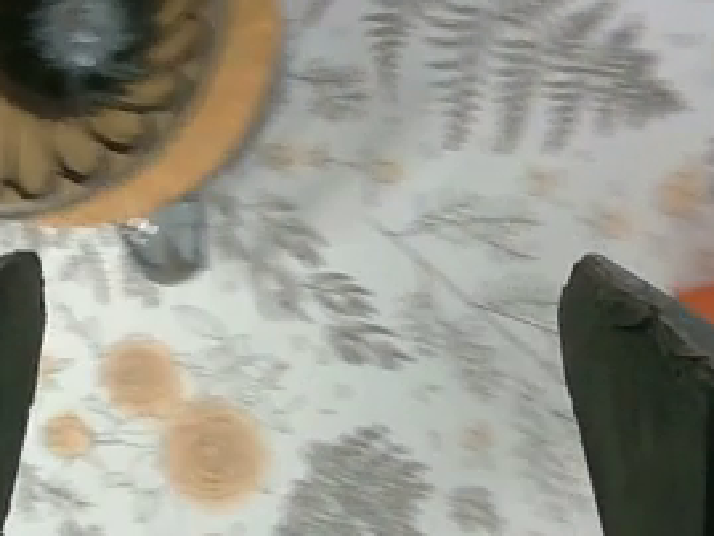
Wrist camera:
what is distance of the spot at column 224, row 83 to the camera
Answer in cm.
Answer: 27.1cm
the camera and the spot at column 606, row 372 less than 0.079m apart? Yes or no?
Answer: no
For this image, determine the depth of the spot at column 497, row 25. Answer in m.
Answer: 0.392m
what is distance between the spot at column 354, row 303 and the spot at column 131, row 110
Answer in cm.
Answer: 14.7cm
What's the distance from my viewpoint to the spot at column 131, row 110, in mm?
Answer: 283mm
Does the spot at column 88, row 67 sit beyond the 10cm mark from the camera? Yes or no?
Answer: yes
